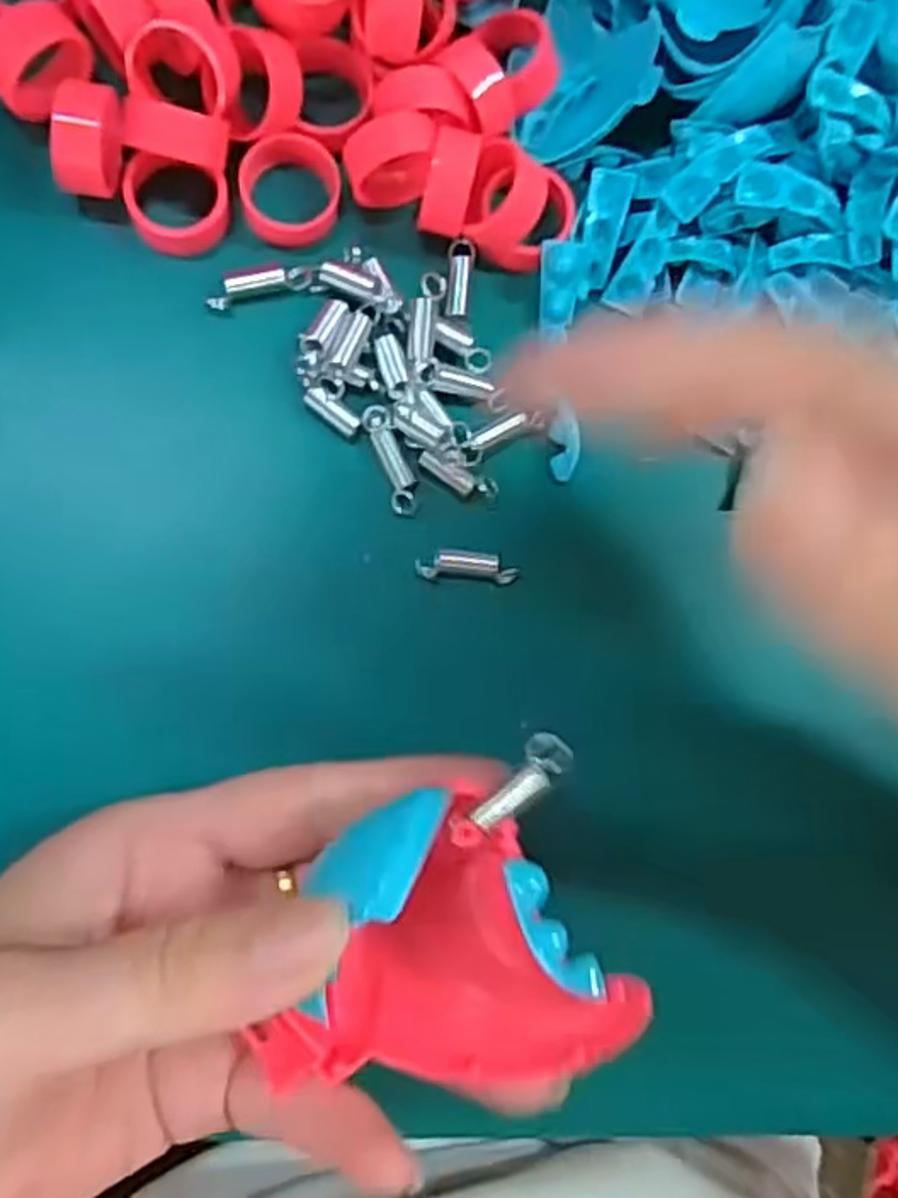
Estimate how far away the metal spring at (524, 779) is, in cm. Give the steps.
Endpoints: (559, 736), (487, 830)
Actual span ≈ 2.3 cm
Apparent span = √((559 - 487)² + (830 - 736)²) = 118 px
Focal length ≈ 950 px
Depth = focal length · actual span / apparent span = 950 · 2.3 / 118 = 18.5 cm
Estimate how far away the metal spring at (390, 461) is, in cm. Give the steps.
Endpoints: (372, 405), (411, 515)
Actual span ≈ 3.0 cm
Apparent span = √((411 - 372)² + (515 - 405)²) = 117 px
Depth = focal length · actual span / apparent span = 950 · 3.0 / 117 = 24.4 cm
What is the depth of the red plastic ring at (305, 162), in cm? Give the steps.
Endpoints: (288, 131), (288, 249)
Actual span ≈ 3.1 cm
Apparent span = 249 - 131 = 118 px
Depth = focal length · actual span / apparent span = 950 · 3.1 / 118 = 25.0 cm
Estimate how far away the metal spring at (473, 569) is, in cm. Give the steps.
Endpoints: (416, 564), (519, 570)
Actual span ≈ 2.7 cm
Apparent span = √((519 - 416)² + (570 - 564)²) = 103 px
Depth = focal length · actual span / apparent span = 950 · 2.7 / 103 = 24.9 cm
